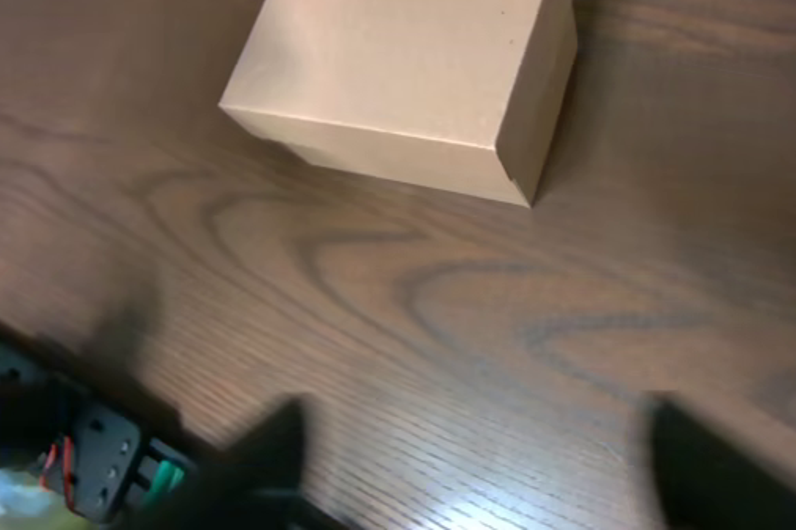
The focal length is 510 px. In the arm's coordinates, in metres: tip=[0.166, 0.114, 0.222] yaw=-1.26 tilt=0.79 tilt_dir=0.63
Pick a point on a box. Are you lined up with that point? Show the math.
Box: at (405, 65)
Where the gripper would land if lowered straight down: (592, 416)
Offset right in the image ≈ -0.083 m
Offset up in the image ≈ 0.192 m
Image right, in the arm's axes = (cos(yaw), sin(yaw)) = (cos(-1.26), sin(-1.26)) = (0.306, -0.952)
Image up, in the arm's axes = (-sin(yaw), cos(yaw)) = (0.952, 0.306)
Move = offset right × image right + offset up × image up = -0.083 × (0.306, -0.952) + 0.192 × (0.952, 0.306) = (0.157, 0.138) m
Target = tip + move = (0.166, 0.114) + (0.157, 0.138) = (0.323, 0.252) m
Length of the move = √(0.157² + 0.138²) = 0.209 m
Lined up (within 0.02 m)? 0.209 ≥ 0.02, so no
